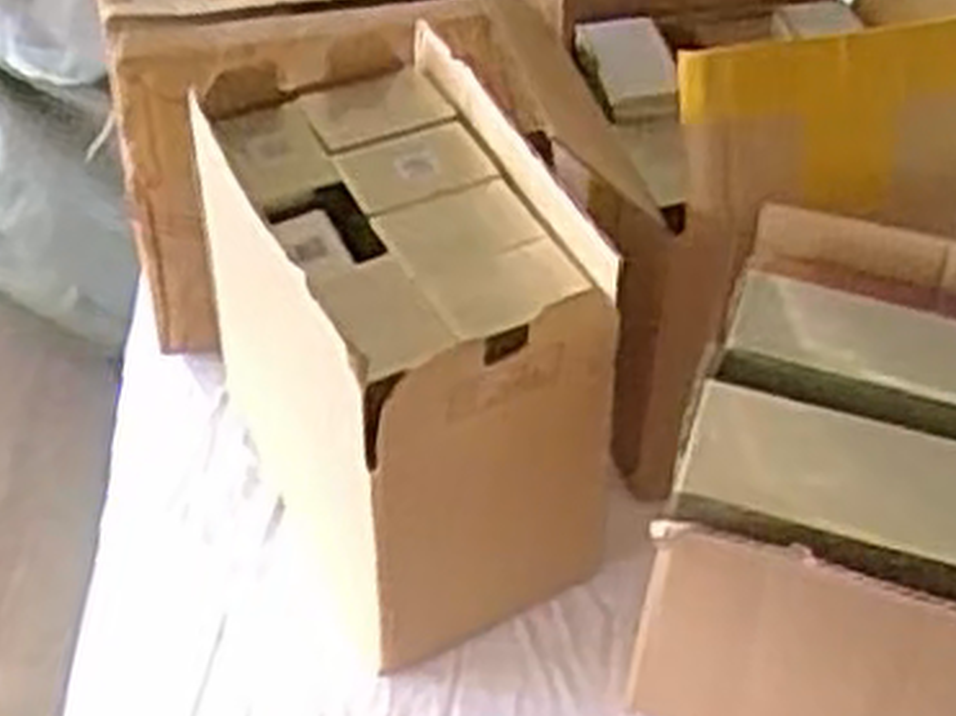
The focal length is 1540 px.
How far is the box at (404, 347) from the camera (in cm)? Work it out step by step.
Edges: (416, 21), (412, 665)
Physical size ≈ 33.7 cm
Size in pixels = √((416 - 412)² + (665 - 21)²) = 644 px
Depth = focal length · physical size / size in pixels = 1540 · 33.7 / 644 = 80.6 cm
